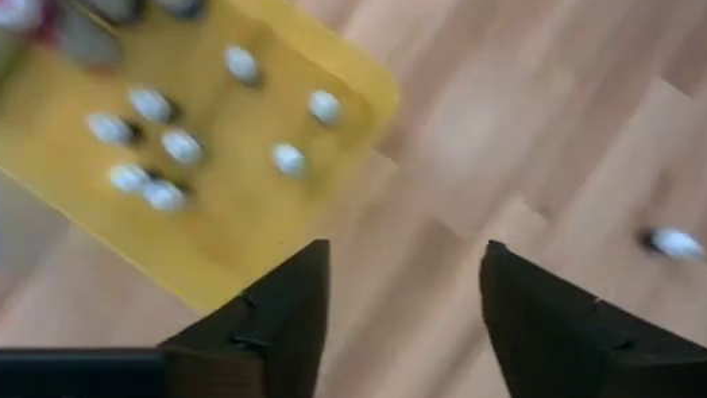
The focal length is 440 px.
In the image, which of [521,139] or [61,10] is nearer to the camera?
[61,10]

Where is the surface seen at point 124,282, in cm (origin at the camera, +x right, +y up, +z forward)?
(-16.9, -6.2, 33.2)

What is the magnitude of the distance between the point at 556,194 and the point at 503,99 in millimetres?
85

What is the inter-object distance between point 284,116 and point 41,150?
17.8 centimetres

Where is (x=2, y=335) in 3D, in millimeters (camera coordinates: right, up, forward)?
(-257, -100, 331)

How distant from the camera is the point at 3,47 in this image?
12.38 inches

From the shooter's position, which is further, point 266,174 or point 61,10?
point 266,174

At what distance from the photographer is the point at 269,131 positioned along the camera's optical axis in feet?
1.08

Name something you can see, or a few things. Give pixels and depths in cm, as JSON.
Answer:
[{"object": "yellow tray", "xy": [342, 57], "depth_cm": 32.9}, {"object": "loose bottles", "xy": [673, 242], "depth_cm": 29.5}]

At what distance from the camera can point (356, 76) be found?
0.33 meters

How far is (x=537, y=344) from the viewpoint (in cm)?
7.7

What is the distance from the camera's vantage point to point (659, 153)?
0.33 metres

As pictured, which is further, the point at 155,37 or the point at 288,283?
the point at 155,37

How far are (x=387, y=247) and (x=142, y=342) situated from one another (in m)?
0.20

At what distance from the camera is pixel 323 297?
91 mm

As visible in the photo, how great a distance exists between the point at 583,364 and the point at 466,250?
0.27 m

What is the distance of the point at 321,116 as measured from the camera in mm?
299

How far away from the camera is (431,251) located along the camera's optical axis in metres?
0.33
